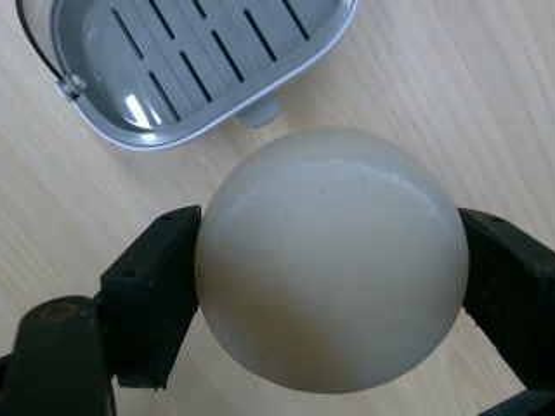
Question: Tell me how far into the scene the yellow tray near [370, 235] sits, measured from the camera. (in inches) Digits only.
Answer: not in this picture

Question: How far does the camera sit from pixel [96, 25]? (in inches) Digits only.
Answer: 6.7

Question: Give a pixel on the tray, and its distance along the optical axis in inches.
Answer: [188, 59], 6.9 inches

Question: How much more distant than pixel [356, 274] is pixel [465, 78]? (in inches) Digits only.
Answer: 5.0

